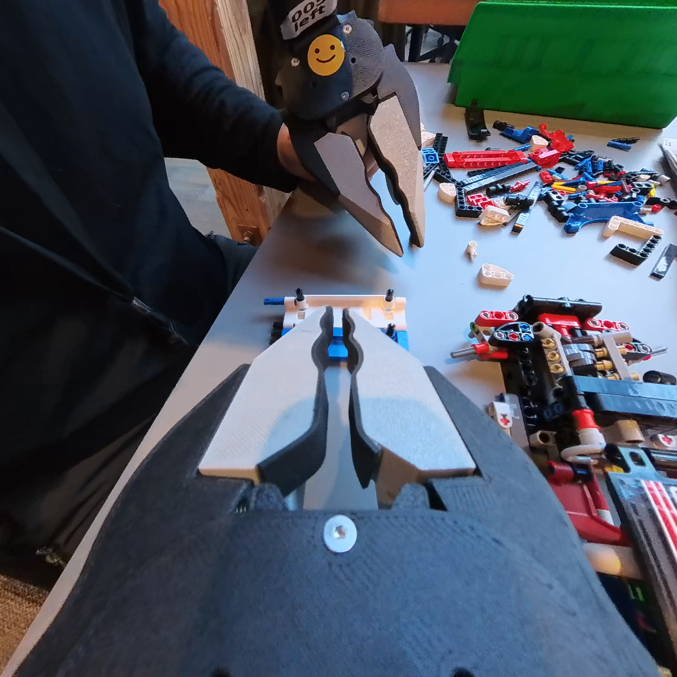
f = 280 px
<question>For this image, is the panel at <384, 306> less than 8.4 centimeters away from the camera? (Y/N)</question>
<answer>N</answer>
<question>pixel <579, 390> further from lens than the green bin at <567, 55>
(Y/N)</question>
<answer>N</answer>
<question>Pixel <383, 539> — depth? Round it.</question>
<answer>5 centimeters</answer>
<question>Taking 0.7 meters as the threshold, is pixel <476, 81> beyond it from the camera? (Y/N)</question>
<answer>N</answer>
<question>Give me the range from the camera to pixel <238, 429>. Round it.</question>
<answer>7 centimeters</answer>
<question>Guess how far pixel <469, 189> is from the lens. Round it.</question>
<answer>29 centimeters</answer>
